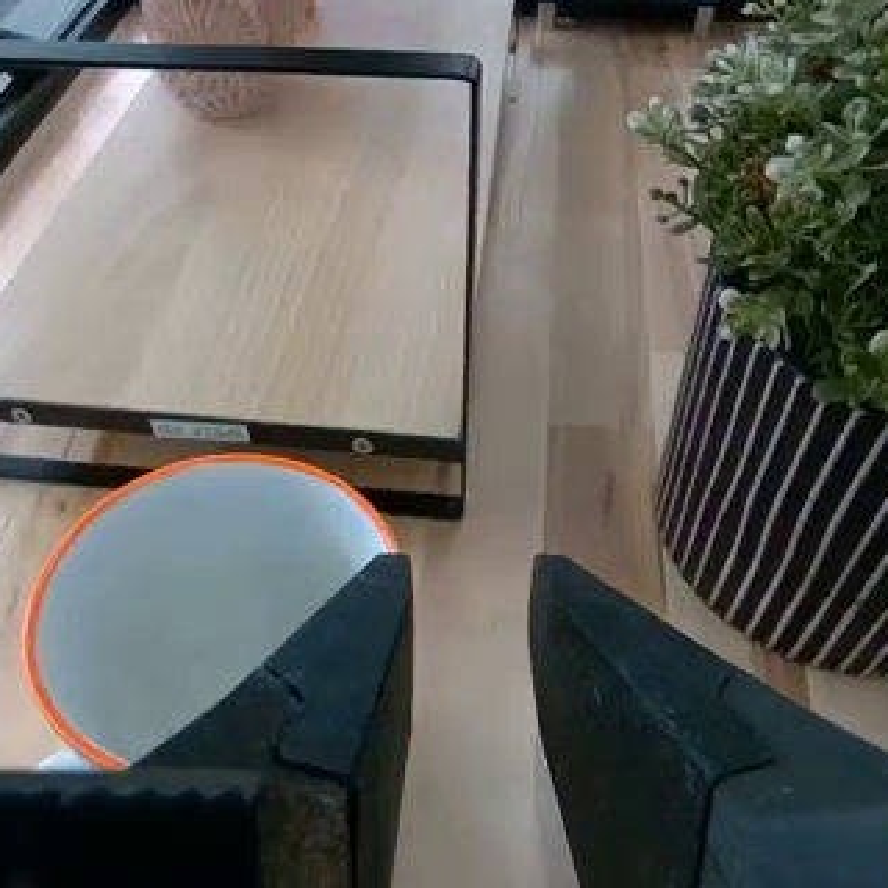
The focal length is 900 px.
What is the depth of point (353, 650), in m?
0.08
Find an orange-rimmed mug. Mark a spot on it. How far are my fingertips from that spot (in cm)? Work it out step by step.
Where the fingertips would meet: pixel (482, 598), depth ≈ 11.0 cm
Orange-rimmed mug: pixel (217, 548), depth ≈ 24.1 cm
Forward = object depth − fingertip depth = 24.1 − 11.0 = 13.1 cm
Right of the fingertips ≈ -5.9 cm
Down from the fingertips ≈ 1.0 cm
Total distance = √(forward² + right² + down²) = √(13.1² + (-5.9)² + 1.0²) = 14.4 cm
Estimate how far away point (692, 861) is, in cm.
6.2
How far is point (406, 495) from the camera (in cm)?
34.4
